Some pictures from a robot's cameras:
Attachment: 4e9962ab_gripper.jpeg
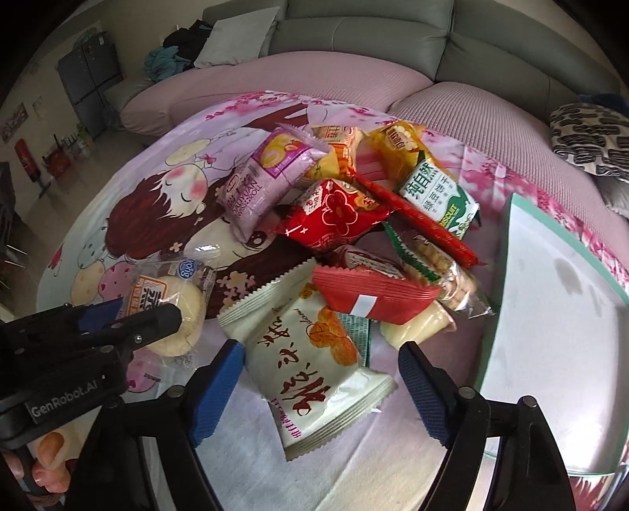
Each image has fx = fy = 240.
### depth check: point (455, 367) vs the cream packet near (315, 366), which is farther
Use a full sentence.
Measured from the camera, the farther of point (455, 367) and the cream packet near (315, 366) is point (455, 367).

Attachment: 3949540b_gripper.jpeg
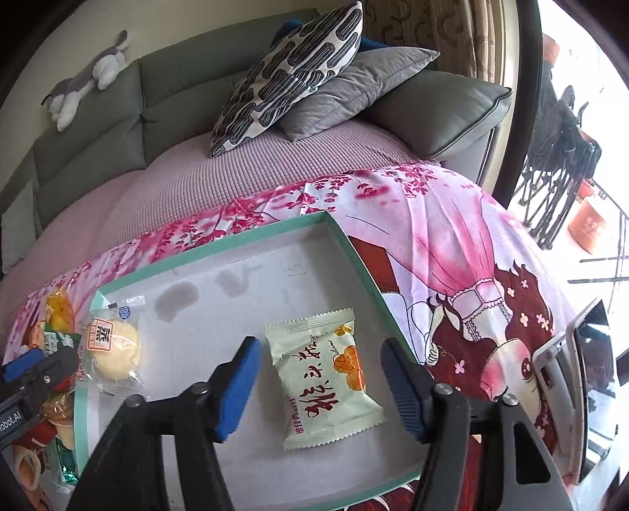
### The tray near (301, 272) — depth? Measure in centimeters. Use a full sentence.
The distance from the camera to the tray near (301, 272) is 23cm.

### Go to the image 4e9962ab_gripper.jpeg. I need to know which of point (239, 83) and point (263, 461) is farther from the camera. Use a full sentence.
Comparing how far point (239, 83) and point (263, 461) are from the camera, the farther is point (239, 83).

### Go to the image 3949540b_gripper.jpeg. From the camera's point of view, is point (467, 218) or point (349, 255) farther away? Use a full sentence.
Comparing point (467, 218) and point (349, 255), the more distant object is point (467, 218).

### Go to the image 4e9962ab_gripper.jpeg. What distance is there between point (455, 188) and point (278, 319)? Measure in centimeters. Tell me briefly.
From point (455, 188) to point (278, 319) it is 17cm.

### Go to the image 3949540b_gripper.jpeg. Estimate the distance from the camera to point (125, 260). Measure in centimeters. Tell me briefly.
In camera coordinates, point (125, 260) has a depth of 28cm.

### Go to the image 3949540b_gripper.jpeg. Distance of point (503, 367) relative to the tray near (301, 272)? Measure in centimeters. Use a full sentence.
The direct distance between the tray near (301, 272) and point (503, 367) works out to 20cm.

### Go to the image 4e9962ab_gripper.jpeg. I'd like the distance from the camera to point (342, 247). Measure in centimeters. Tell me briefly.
Point (342, 247) lies at roughly 16cm from the camera.

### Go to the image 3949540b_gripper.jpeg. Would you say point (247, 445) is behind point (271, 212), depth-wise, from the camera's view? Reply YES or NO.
NO

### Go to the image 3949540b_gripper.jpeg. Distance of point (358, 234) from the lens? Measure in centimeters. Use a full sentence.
Relative to the camera, point (358, 234) sits at a depth of 26cm.

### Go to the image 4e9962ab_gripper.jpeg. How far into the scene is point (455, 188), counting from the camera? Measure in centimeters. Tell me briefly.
The z-distance from the camera to point (455, 188) is 16cm.

